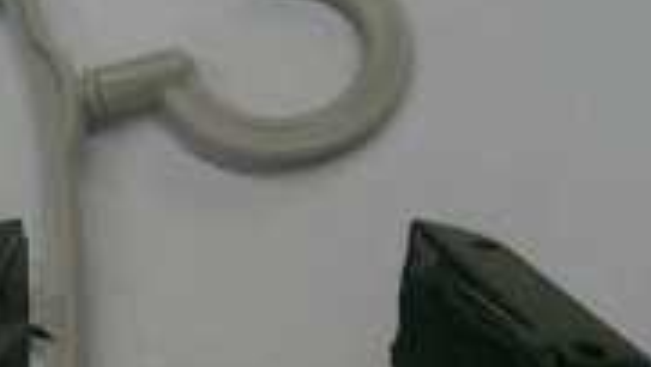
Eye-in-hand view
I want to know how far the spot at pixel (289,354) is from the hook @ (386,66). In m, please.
0.075
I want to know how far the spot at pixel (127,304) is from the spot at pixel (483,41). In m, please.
0.108
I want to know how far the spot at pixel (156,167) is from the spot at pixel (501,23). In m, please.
0.092
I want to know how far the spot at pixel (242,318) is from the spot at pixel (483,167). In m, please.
0.065
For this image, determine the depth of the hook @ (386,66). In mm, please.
201
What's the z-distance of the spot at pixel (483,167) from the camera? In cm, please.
19.2
